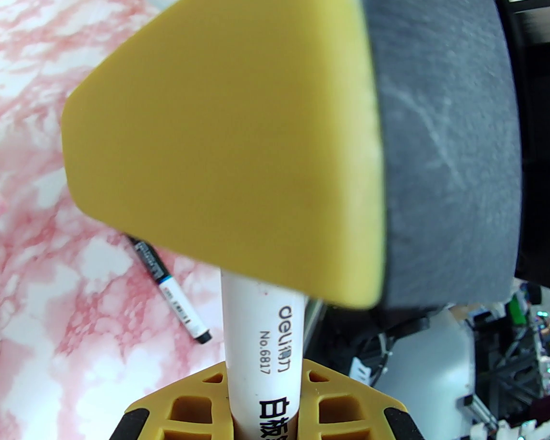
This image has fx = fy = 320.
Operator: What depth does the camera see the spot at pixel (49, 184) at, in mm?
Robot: Approximately 236 mm.
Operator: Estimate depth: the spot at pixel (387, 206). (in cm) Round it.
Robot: Somewhere near 3 cm.
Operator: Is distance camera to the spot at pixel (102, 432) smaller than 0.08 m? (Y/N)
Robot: N
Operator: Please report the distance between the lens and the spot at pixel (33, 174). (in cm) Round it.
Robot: I'd say 23 cm.
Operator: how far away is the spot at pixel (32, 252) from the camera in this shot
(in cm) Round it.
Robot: Around 20 cm.
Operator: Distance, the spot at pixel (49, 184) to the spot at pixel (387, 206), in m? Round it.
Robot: Looks like 0.30 m.
